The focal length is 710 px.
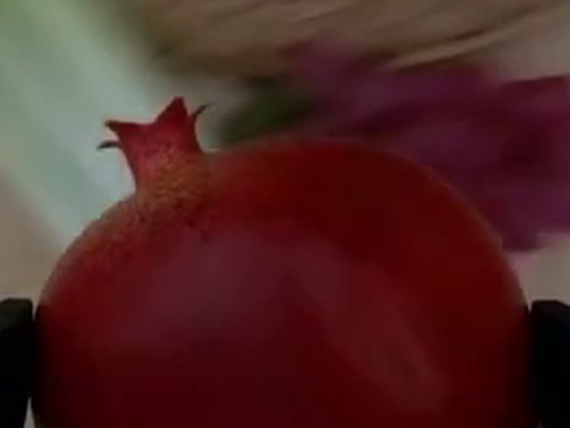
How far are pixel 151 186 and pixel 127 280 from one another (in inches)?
0.61

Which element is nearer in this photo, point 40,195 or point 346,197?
point 346,197

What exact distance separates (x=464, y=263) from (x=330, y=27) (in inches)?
6.76

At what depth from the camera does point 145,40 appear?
0.782ft

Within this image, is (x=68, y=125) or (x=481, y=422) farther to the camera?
(x=68, y=125)

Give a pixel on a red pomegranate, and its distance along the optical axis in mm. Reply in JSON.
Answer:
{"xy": [289, 363], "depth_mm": 82}

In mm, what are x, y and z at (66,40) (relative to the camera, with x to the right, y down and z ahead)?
(-71, -56, 224)

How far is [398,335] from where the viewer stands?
0.271 feet

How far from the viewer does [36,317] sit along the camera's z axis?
0.327ft

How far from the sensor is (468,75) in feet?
0.767

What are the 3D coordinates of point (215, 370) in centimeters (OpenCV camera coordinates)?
(-0.8, 1.8, 8.3)

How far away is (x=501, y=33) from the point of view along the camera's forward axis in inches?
10.17

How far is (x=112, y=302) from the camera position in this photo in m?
0.088

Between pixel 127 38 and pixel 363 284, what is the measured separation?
0.178m

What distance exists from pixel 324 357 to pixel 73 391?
0.034m

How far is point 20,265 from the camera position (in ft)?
0.788

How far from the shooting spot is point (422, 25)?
25.2cm
